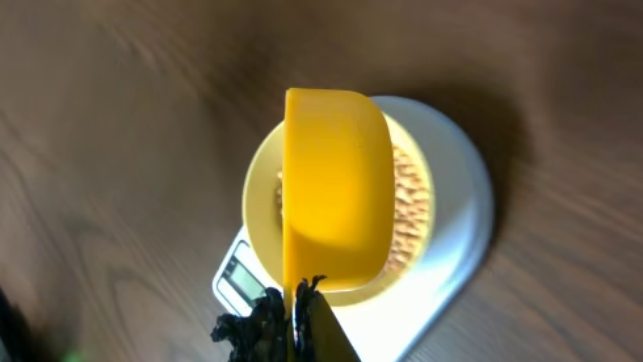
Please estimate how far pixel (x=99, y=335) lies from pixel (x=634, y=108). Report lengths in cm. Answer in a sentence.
The 3D distance between pixel (x=99, y=335) and pixel (x=634, y=108) comes to 50.7 centimetres.

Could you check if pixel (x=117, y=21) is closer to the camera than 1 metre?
yep

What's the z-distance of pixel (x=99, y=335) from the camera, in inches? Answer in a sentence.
Relative to the camera, pixel (x=99, y=335) sits at a depth of 17.5 inches.

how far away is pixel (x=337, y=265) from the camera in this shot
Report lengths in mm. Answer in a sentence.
Pixel (x=337, y=265) has a depth from the camera of 112 millimetres.

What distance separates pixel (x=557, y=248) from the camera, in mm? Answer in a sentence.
The distance between the lens and pixel (x=557, y=248) is 271 millimetres.

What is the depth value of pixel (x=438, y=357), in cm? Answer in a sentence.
The camera sees pixel (x=438, y=357) at a depth of 29.4 centimetres.

